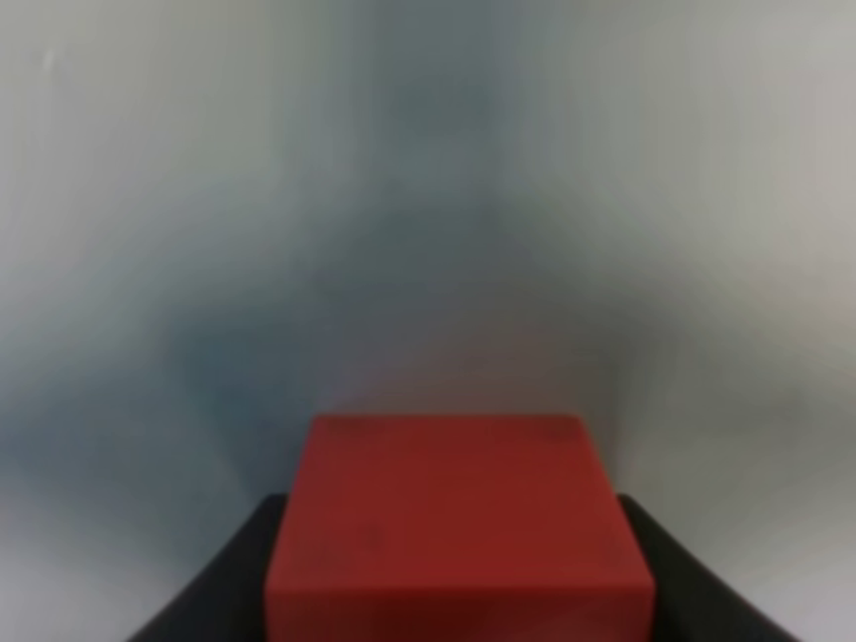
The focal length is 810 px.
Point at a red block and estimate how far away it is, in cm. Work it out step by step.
Position in the image: (435, 528)
Edges: (281, 528), (629, 528)
Apparent span = 629 - 281 = 348 px
Actual span ≈ 4.1 cm
Distance from the camera = focal length × actual span / apparent span = 810 × 4.1 / 348 = 9.5 cm
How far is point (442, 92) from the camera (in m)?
0.099
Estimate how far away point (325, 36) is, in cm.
9.7
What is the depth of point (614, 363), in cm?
11.2
